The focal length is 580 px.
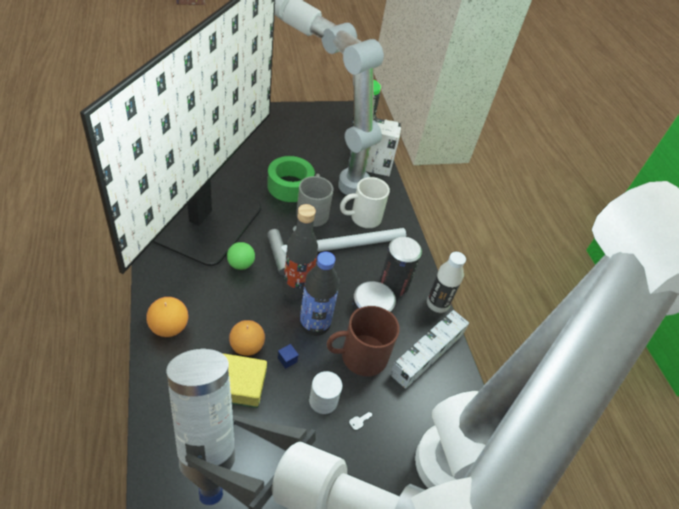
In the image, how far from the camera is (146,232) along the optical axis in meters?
1.053

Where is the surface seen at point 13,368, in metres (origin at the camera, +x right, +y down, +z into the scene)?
(-0.929, 0.325, 1.656)

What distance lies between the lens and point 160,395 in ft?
3.351

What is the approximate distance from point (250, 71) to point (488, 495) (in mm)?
946

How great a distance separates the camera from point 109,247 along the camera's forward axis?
198.3 cm

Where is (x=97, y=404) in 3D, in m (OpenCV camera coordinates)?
(-0.675, 0.417, 1.619)

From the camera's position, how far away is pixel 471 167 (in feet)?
8.281

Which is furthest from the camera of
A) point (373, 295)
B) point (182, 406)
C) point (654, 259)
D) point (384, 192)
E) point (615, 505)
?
point (615, 505)

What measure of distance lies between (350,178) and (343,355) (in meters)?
0.473

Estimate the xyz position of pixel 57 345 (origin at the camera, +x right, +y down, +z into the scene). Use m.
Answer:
(-0.834, 0.270, 1.720)

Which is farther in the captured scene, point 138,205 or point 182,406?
point 138,205

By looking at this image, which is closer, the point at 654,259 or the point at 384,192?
the point at 654,259

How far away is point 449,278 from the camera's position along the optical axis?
114.2 cm

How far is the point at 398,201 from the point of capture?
1429 millimetres

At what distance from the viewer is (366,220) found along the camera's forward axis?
133.9 centimetres

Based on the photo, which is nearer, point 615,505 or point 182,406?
point 182,406

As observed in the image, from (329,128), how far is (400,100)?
108.9cm

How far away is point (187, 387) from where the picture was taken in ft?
2.065

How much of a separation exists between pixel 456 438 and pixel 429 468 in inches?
4.45

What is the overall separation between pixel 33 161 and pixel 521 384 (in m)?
2.075

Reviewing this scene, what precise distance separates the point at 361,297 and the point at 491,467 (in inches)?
25.10

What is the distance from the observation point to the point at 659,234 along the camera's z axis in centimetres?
56.8

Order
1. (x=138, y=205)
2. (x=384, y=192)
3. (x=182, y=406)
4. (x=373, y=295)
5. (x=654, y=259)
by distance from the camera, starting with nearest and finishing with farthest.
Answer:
1. (x=654, y=259)
2. (x=182, y=406)
3. (x=138, y=205)
4. (x=373, y=295)
5. (x=384, y=192)
